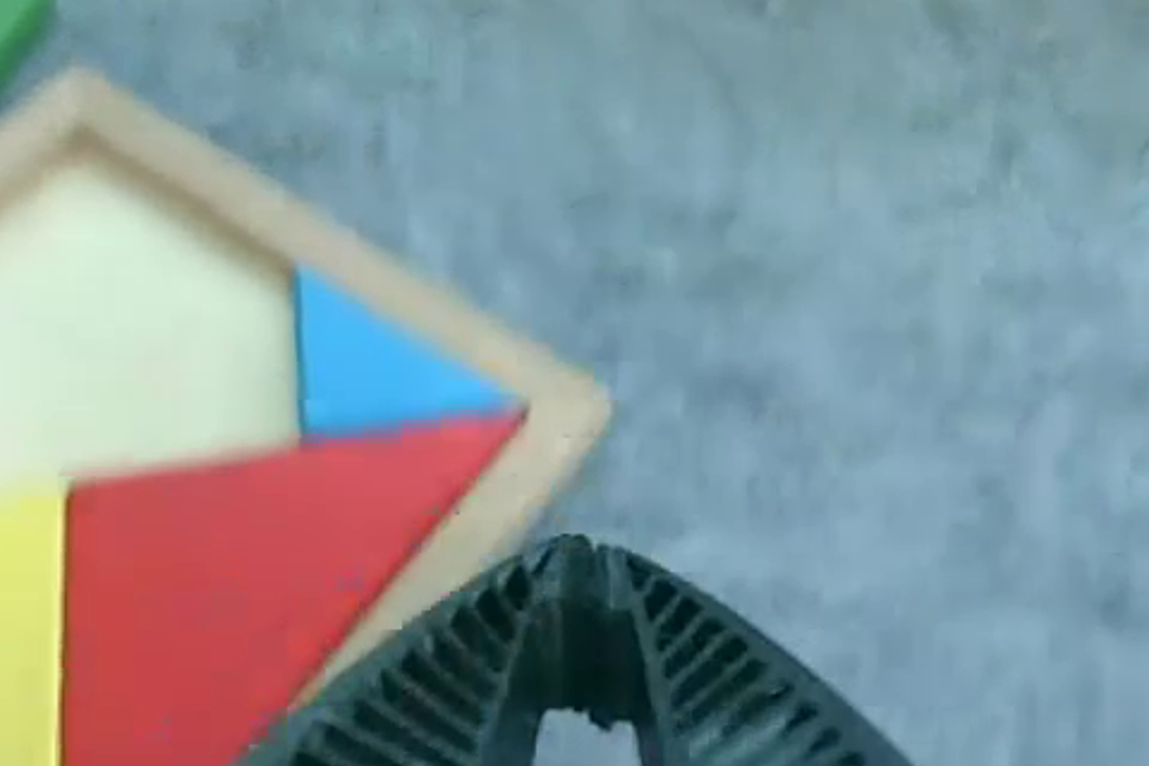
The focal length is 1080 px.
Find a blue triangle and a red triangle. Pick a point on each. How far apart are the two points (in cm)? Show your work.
Blue triangle: at (369, 379), depth ≈ 17.1 cm
Red triangle: at (219, 578), depth ≈ 15.4 cm
Difference across the image ≈ 3.3 cm
Depth difference = 17.1 − 15.4 = 1.7 cm
Distance = √(difference across the image² + depth difference²) = √(3.3² + 1.7²) = 3.7 cm
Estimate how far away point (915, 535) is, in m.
0.178
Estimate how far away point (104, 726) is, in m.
0.144
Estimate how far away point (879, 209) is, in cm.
20.9
